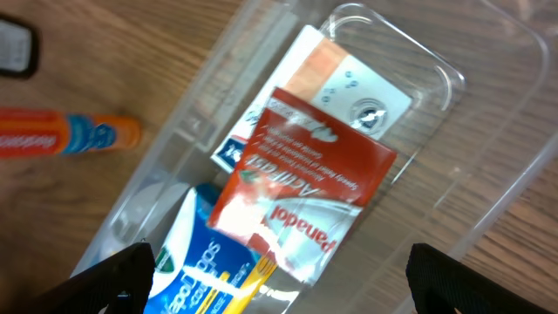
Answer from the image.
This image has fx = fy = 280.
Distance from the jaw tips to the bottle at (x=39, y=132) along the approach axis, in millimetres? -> 77mm
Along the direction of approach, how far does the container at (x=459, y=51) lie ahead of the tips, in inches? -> 5.4in
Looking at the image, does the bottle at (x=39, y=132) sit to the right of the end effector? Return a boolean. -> False
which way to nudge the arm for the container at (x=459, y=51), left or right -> Right
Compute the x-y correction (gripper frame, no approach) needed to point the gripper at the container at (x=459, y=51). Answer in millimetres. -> Right: 128mm and up: 56mm
